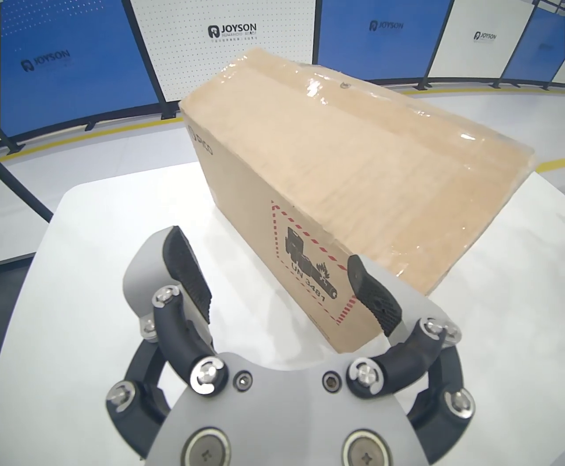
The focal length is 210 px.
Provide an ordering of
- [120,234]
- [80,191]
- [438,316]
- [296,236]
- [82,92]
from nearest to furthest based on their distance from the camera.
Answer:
[438,316]
[296,236]
[120,234]
[80,191]
[82,92]

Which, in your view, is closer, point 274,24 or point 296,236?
point 296,236

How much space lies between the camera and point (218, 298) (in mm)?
268

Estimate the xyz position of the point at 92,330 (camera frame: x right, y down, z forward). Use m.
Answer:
(-0.240, 0.118, 0.242)

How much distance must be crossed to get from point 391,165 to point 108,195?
48.0 cm

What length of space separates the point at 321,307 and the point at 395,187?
0.126m

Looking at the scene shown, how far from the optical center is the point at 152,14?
145.0cm

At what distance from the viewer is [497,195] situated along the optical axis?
0.427ft

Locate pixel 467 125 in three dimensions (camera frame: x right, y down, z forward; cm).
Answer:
(13.8, -8.4, 15.4)

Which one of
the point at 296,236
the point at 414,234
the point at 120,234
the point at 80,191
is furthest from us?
the point at 80,191

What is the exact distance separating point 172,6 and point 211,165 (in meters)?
2.190

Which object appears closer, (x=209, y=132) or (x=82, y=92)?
(x=209, y=132)

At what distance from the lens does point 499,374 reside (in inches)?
8.20

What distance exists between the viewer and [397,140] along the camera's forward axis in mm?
157

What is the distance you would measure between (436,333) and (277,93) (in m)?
0.227

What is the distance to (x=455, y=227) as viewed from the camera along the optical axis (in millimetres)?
125

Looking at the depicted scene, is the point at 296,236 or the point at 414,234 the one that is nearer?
the point at 414,234

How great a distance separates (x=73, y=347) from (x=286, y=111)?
0.353 metres

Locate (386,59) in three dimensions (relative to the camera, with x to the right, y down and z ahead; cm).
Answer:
(106.2, -190.0, 218.9)

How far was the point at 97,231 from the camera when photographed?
1.099 feet

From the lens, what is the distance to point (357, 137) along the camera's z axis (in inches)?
6.38

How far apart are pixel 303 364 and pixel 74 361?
25.9 centimetres

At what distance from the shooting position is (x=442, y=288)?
271 millimetres
